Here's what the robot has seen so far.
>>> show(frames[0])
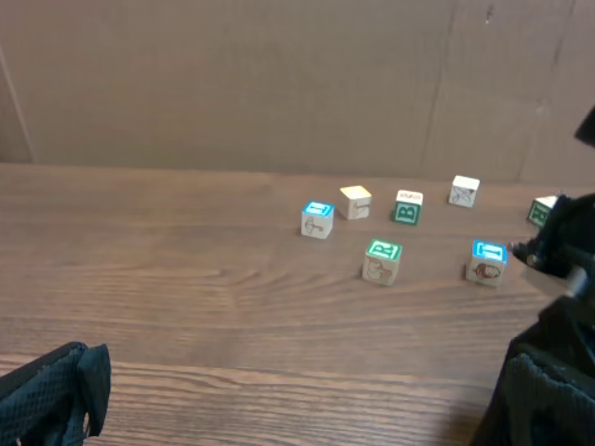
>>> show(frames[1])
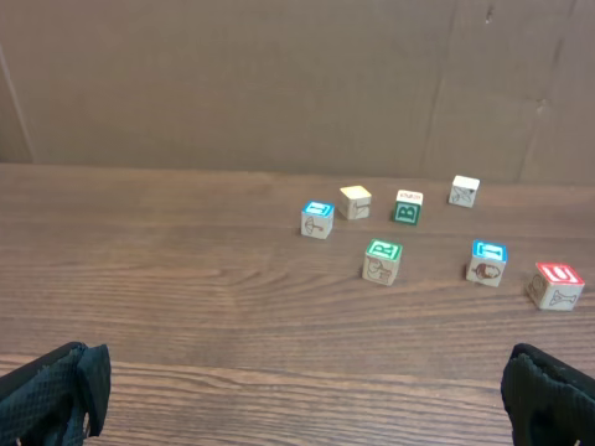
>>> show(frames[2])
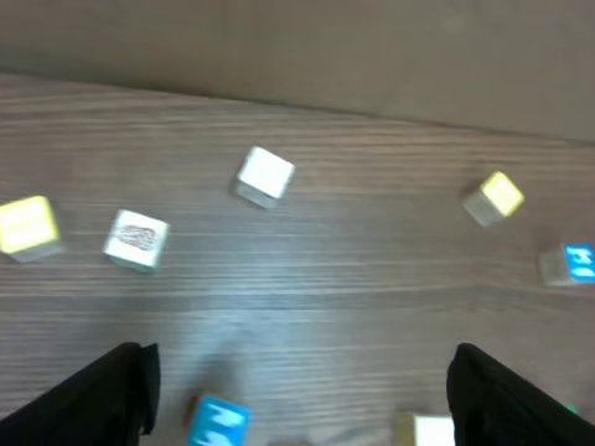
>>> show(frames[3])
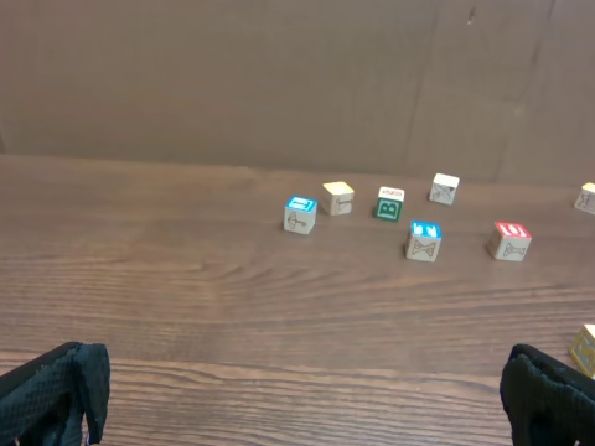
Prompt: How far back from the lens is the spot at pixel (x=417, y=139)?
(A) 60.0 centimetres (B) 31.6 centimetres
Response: A

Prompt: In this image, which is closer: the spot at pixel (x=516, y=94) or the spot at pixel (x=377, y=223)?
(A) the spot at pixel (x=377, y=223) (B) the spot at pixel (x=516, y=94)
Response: A

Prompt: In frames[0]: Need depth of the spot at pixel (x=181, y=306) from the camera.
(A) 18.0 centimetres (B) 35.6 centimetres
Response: B

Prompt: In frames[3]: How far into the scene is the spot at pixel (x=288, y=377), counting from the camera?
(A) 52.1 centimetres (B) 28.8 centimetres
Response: B

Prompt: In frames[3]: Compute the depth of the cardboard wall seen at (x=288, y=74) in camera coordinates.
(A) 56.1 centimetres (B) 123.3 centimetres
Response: A

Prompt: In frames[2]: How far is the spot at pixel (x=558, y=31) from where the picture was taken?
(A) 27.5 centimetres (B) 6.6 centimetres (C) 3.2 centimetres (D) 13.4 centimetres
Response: A

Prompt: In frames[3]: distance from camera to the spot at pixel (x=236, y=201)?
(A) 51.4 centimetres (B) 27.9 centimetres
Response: A

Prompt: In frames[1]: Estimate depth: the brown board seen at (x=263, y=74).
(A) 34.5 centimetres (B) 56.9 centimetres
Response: B

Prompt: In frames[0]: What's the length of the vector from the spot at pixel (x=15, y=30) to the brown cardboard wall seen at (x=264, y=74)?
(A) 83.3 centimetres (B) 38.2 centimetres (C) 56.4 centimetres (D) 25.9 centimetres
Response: B

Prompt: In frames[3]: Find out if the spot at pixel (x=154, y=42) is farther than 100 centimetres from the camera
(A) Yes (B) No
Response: B

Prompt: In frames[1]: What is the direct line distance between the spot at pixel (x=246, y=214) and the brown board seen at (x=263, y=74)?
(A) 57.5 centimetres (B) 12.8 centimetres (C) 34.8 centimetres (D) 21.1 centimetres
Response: D

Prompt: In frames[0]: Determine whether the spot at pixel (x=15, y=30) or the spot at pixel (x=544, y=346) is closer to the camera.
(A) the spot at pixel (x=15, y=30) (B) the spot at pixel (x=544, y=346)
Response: B

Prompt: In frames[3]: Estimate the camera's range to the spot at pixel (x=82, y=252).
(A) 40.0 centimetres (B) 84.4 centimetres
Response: A

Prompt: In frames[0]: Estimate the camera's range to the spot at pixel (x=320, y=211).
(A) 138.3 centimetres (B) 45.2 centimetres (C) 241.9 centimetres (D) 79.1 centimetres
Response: B

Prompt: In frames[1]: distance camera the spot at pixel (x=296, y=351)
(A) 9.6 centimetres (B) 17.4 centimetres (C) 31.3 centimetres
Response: C

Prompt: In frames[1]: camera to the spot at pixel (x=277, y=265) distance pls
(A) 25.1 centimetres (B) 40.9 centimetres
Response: B

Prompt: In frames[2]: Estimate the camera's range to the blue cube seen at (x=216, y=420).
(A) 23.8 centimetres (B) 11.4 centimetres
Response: A

